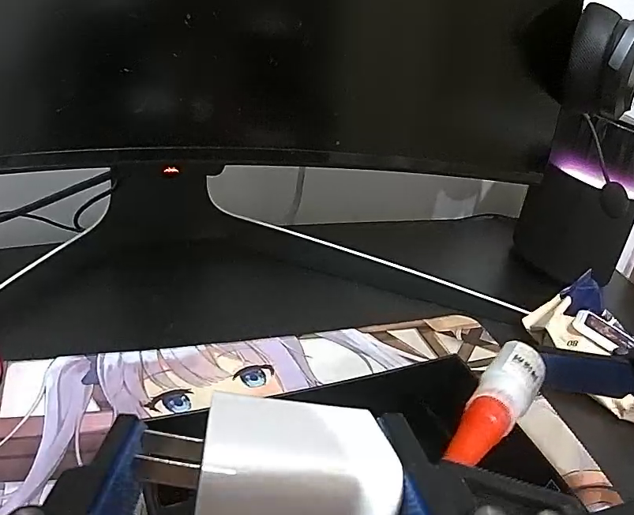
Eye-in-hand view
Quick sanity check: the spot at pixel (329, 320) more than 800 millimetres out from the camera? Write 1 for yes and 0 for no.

0

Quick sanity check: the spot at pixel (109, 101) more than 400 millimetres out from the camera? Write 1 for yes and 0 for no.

0

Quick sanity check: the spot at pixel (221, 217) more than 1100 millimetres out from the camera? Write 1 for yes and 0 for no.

0

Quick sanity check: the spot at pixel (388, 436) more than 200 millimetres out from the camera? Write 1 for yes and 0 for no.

0

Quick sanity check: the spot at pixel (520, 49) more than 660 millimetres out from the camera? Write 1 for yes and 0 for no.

0

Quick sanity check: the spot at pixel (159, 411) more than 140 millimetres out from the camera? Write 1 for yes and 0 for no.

1

